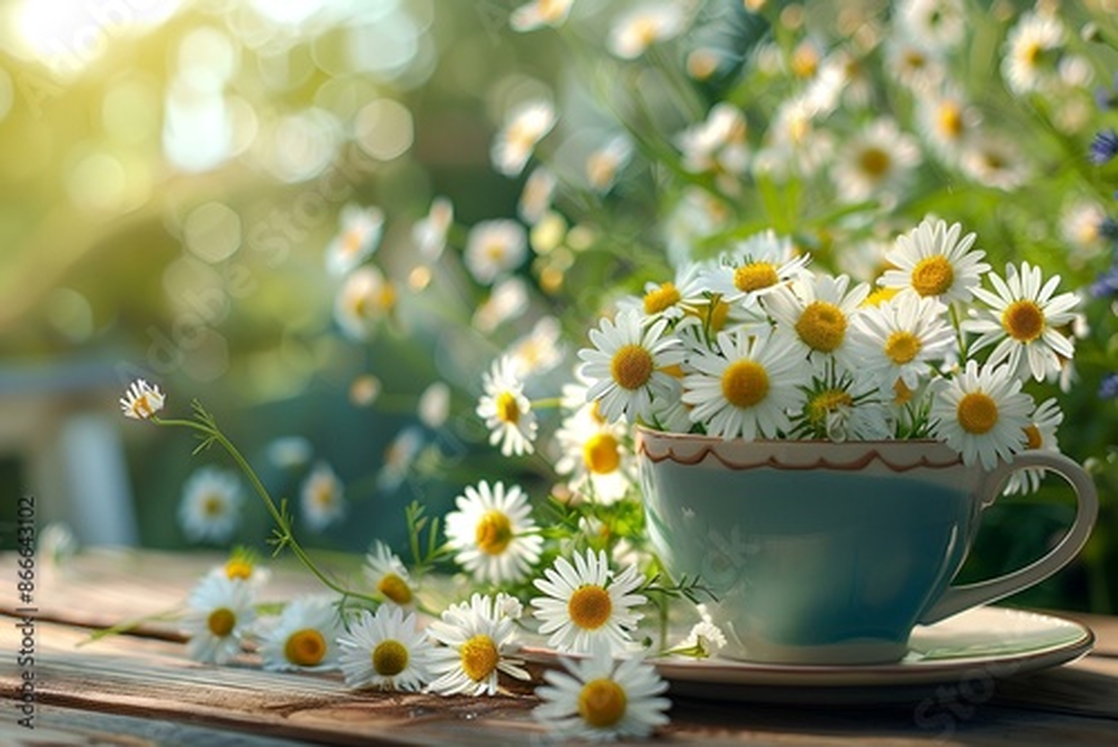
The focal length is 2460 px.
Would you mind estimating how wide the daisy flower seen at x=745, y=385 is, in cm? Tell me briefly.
I'd estimate 3.1 centimetres.
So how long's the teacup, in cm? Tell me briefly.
Looks like 10.6 centimetres.
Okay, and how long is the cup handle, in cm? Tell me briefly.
5.5 centimetres end to end.
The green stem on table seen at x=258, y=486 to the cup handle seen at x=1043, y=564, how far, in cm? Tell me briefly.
Best guess: 20.3 centimetres.
